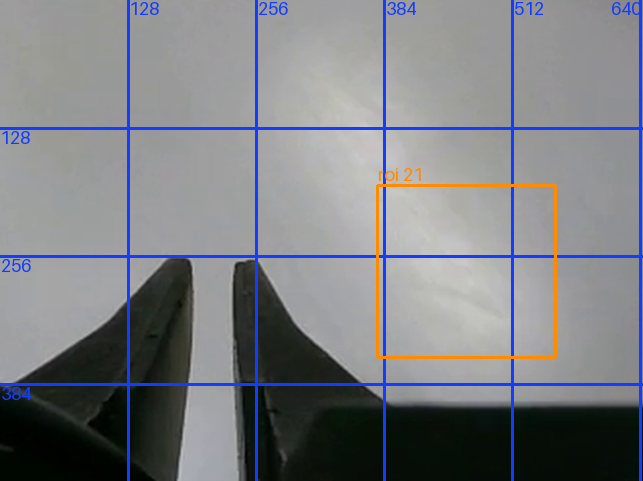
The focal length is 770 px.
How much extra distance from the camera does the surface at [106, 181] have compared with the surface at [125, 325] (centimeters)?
My estimate is 22.9 centimeters.
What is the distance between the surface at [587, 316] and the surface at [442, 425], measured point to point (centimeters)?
Looks like 25.3 centimeters.
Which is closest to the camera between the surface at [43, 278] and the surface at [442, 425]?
The surface at [442, 425] is closer to the camera.
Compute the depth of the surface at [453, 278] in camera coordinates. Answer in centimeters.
I'd estimate 28.7 centimeters.
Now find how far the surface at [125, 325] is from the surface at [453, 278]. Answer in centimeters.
Just about 19.7 centimeters.
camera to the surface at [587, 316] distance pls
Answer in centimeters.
Roughly 27.3 centimeters from the viewpoint.
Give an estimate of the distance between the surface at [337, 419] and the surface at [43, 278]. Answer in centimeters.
My estimate is 32.2 centimeters.
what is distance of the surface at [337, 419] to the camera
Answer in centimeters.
That's 3.6 centimeters.
